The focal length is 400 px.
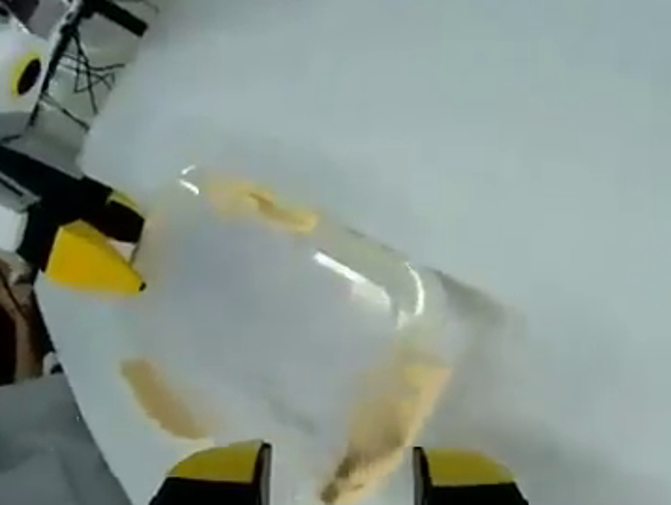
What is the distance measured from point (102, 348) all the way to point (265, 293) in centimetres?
24.1

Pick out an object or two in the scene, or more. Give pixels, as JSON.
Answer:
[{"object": "grey chair", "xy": [29, 481]}, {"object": "yellow latch", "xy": [387, 425]}]

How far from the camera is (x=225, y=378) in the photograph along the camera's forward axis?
250mm

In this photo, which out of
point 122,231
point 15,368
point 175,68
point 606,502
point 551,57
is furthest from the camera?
point 15,368

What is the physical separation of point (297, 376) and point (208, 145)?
218 millimetres

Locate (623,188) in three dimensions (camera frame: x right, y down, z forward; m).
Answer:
(0.135, -0.032, 0.150)

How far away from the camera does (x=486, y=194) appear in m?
0.19

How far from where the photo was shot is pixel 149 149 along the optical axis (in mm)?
399

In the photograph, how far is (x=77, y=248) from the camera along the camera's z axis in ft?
0.51

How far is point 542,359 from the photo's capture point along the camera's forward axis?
154 millimetres

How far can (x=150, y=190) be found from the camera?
369 millimetres

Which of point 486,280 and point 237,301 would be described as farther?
point 237,301

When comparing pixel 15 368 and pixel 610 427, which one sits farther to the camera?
pixel 15 368

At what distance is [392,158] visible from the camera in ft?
0.73

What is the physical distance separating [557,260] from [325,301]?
0.13m

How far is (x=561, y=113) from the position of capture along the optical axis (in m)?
0.17

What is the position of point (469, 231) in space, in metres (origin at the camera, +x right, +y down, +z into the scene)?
(0.066, -0.011, 0.189)

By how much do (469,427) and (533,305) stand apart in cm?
6.3
